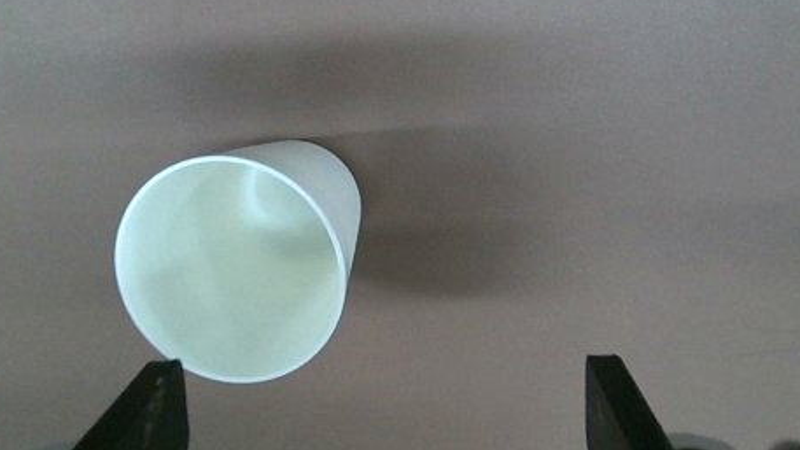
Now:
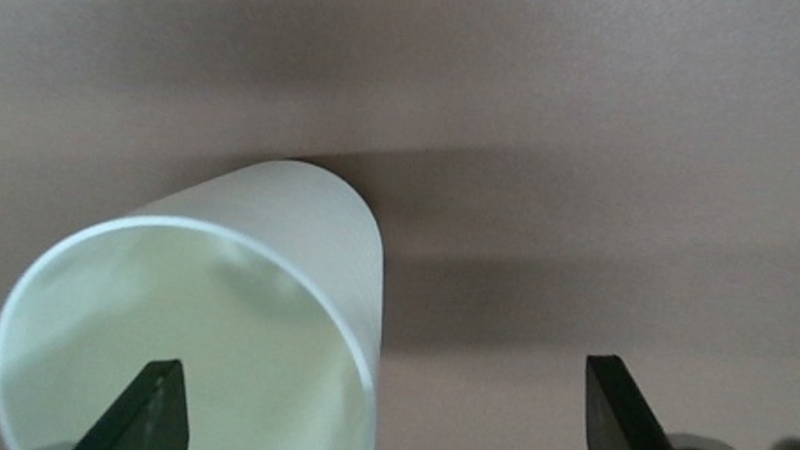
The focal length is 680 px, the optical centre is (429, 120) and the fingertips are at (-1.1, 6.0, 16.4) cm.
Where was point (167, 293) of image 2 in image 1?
[212, 230]
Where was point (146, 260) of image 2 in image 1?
[198, 205]
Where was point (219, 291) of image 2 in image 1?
[251, 233]
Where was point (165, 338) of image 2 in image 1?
[217, 265]
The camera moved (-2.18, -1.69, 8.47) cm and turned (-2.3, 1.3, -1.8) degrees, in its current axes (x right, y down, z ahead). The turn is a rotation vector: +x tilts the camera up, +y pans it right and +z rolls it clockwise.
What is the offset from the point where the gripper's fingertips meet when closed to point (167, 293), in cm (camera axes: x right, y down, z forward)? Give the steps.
In image 1: (212, 230)
Lens distortion: small
With the camera's turn undone = (212, 230) rotated by (2.3, -1.3, 1.8) degrees = (193, 196)
Parallax in y = 196 − 293 = -97 px
Pixels from centre = 196 − 120 = 76 px
Depth = (focal length × move down − pixels from centre × move ahead) ÷ parallax = (680 × (-1.69) − 76 × 8.47) ÷ (-97) = (-1149.2 − 643.72) ÷ (-97) = -1792.92 ÷ (-97) = 18.5 cm
Right of the camera = (x − centre x) × depth ÷ focal length = (167 − 429) × 18.5 ÷ 680 = -7.1 cm
Down from the camera = (y − centre y) × depth ÷ focal length = (293 − 120) × 18.5 ÷ 680 = 4.7 cm
Offset = (right, down, depth) − fingertips = (-7.1, 4.7, 18.5) − (-1.1, 6.0, 16.4) = (-6.0, -1.3, 2.1) cm
Would the fingertips close on that exact spot? no
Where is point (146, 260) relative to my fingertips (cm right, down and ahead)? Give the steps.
In image 1: (198, 205)
Lens distortion: small
With the camera's turn undone = (198, 205) rotated by (2.3, -1.3, 1.8) degrees = (179, 170)
Parallax in y = 170 − 260 = -90 px
Pixels from centre = 170 − 120 = 50 px
Depth = (focal length × move down − pixels from centre × move ahead) ÷ parallax = (680 × (-1.69) − 50 × 8.47) ÷ (-90) = (-1149.2 − 423.5) ÷ (-90) = -1572.7 ÷ (-90) = 17.5 cm
Right of the camera = (x − centre x) × depth ÷ focal length = (146 − 429) × 17.5 ÷ 680 = -7.3 cm
Down from the camera = (y − centre y) × depth ÷ focal length = (260 − 120) × 17.5 ÷ 680 = 3.6 cm
Offset = (right, down, depth) − fingertips = (-7.3, 3.6, 17.5) − (-1.1, 6.0, 16.4) = (-6.2, -2.4, 1.1) cm
Would the fingertips close on that exact spot? no
